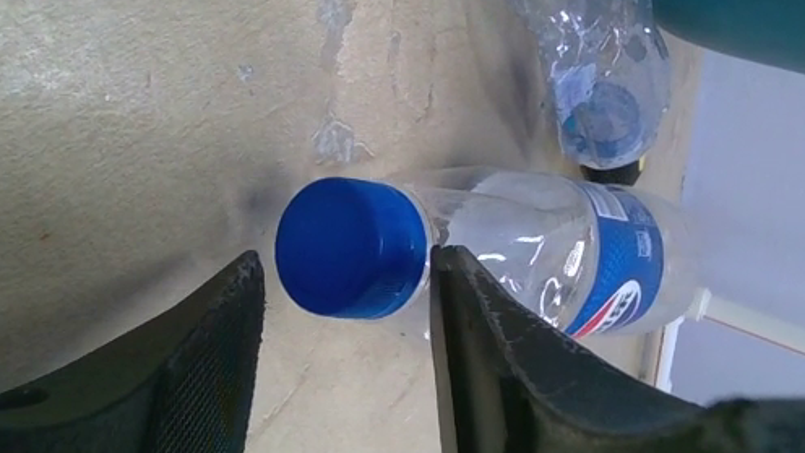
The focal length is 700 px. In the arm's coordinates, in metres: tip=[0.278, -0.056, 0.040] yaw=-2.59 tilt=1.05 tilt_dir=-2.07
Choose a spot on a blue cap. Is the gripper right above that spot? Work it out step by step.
Blue cap: at (351, 228)
Going straight down, the gripper lands at: (356, 258)
Error right in the picture ≈ -0.002 m
Error up in the picture ≈ 0.008 m
Picture right, in the arm's axes = (cos(yaw), sin(yaw)) = (cos(-2.59), sin(-2.59)) = (-0.852, -0.524)
Picture up, in the arm's axes = (-sin(yaw), cos(yaw)) = (0.524, -0.852)
Move = error right × picture right + error up × picture up = -0.002 × (-0.852, -0.524) + 0.008 × (0.524, -0.852) = (0.006, -0.006) m
Target = tip + move = (0.278, -0.056) + (0.006, -0.006) = (0.284, -0.062) m
Length of the move = √(0.006² + (-0.006)²) = 0.008 m
Lined up (within 0.02 m)? 0.008 < 0.02, so yes
